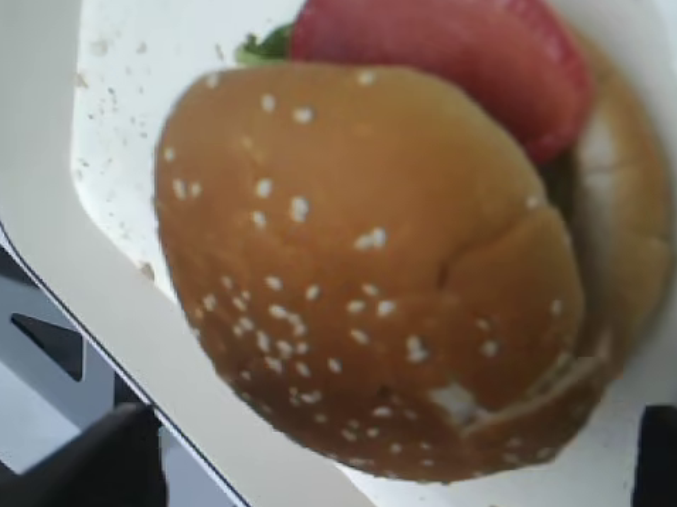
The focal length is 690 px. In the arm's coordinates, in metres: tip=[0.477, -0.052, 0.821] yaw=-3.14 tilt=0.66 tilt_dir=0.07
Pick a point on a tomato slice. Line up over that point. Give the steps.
Tomato slice: at (452, 33)
Going straight down, the gripper lands at: (404, 454)
Gap right in the picture ≈ -0.004 m
Gap up in the picture ≈ 0.068 m
Picture right, in the arm's axes = (cos(yaw), sin(yaw)) = (cos(-3.14), sin(-3.14)) = (-1.000, -0.002)
Picture up, in the arm's axes = (-sin(yaw), cos(yaw)) = (0.002, -1.000)
Move = gap right × picture right + gap up × picture up = -0.004 × (-1.000, -0.002) + 0.068 × (0.002, -1.000) = (0.004, -0.068) m
Goal = tip + move = (0.477, -0.052) + (0.004, -0.068) = (0.481, -0.120) m
Distance to move = √(0.004² + (-0.068)²) = 0.068 m
Lined up before the move (within 0.02 m)? 0.068 ≥ 0.02, so no
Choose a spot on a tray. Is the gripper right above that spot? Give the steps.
Tray: at (27, 191)
Going straight down, the gripper lands at: (404, 454)
Gap right in the picture ≈ -0.174 m
Gap up in the picture ≈ 0.006 m
Picture right, in the arm's axes = (cos(yaw), sin(yaw)) = (cos(-3.14), sin(-3.14)) = (-1.000, -0.002)
Picture up, in the arm's axes = (-sin(yaw), cos(yaw)) = (0.002, -1.000)
Move = gap right × picture right + gap up × picture up = -0.174 × (-1.000, -0.002) + 0.006 × (0.002, -1.000) = (0.174, -0.006) m
Goal = tip + move = (0.477, -0.052) + (0.174, -0.006) = (0.651, -0.058) m
Distance to move = √(0.174² + (-0.006)²) = 0.174 m
Lined up (within 0.02 m)? 0.174 ≥ 0.02, so no
